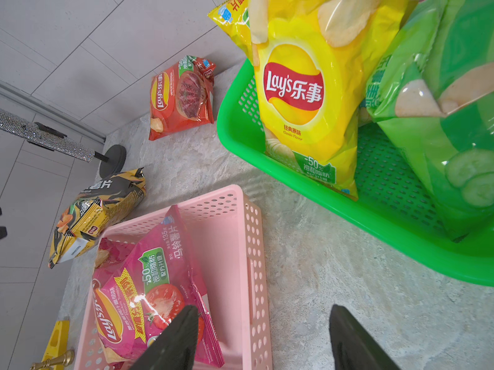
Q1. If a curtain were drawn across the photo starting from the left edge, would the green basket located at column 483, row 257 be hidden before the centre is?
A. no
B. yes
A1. A

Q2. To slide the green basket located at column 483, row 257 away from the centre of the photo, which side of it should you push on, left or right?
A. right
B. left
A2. B

